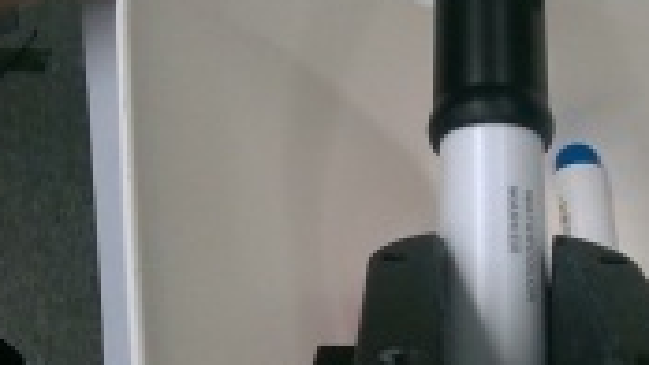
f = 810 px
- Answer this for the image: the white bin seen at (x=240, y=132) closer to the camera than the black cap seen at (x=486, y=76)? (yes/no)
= no
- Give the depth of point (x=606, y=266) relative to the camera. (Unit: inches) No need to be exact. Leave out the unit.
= 4
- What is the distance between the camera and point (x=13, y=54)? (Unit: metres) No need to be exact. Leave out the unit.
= 1.34
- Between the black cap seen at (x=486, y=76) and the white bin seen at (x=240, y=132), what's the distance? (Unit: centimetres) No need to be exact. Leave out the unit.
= 8
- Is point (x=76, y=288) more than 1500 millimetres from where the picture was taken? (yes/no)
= no
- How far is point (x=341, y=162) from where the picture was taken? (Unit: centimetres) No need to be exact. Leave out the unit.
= 23
